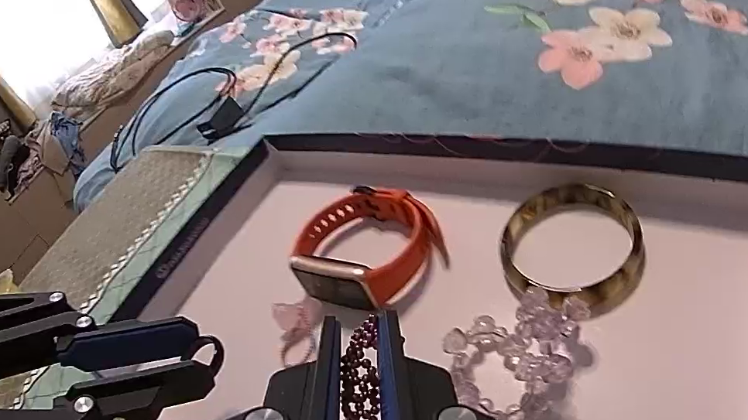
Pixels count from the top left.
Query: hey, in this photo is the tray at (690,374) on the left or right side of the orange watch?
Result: right
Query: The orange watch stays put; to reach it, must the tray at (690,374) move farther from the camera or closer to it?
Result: farther
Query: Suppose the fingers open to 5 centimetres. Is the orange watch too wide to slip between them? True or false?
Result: true
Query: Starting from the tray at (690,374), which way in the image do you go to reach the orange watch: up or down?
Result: up
